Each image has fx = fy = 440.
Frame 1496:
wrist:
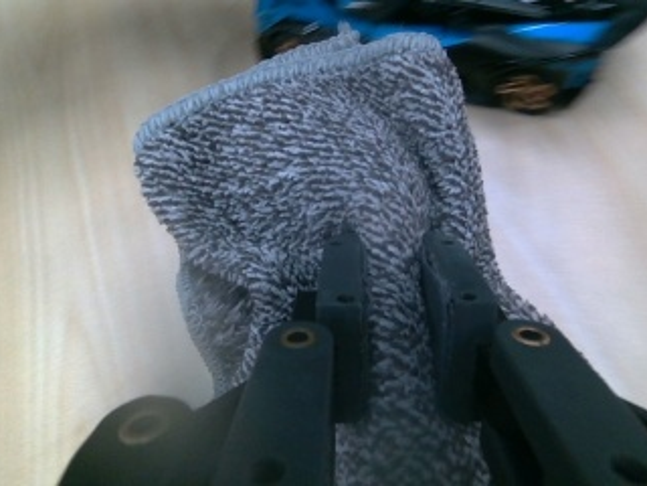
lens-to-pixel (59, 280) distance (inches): 7.1
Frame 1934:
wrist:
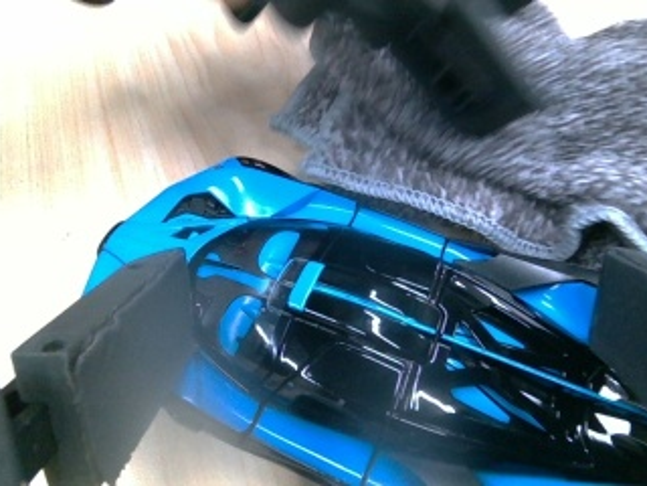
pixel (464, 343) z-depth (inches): 3.3
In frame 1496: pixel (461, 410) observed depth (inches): 2.7
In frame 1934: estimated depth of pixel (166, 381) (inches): 3.1
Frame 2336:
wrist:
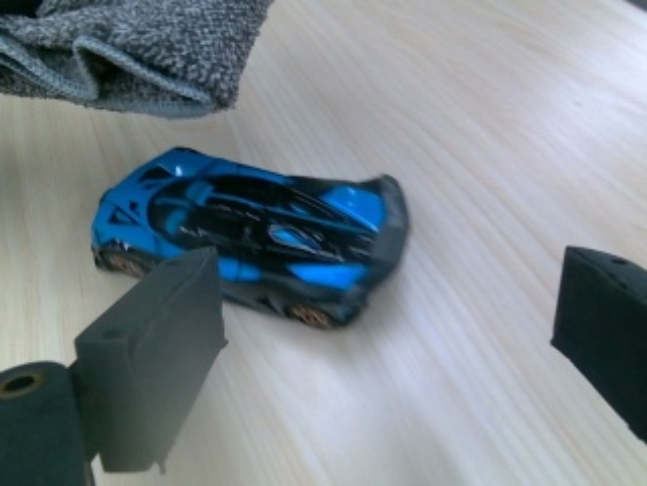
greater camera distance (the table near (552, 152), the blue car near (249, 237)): table
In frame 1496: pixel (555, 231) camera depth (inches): 5.5
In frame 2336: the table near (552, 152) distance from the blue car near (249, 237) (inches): 7.1
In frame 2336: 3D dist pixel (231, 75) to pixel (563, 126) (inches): 8.3
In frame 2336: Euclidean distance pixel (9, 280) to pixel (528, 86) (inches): 12.5
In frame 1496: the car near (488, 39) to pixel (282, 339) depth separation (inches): 3.1
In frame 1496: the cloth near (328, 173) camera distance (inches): 3.4
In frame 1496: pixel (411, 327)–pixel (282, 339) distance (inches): 1.0
